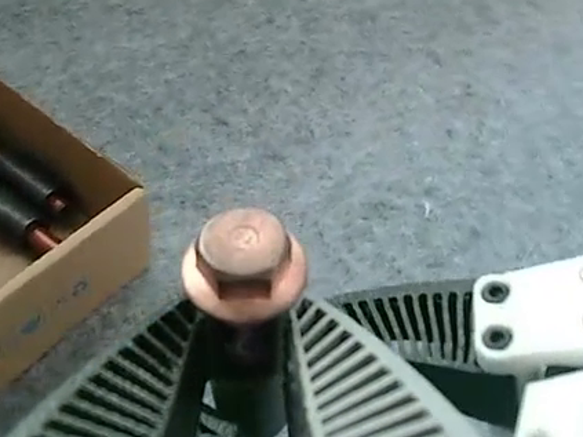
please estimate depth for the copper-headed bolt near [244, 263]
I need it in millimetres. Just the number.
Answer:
103
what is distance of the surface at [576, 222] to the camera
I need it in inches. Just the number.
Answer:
13.3
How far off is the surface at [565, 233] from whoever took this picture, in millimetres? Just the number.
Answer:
331
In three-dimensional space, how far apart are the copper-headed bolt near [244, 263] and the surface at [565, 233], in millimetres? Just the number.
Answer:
274
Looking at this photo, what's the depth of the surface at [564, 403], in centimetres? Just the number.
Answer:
10.6
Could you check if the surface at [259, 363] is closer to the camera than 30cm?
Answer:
yes
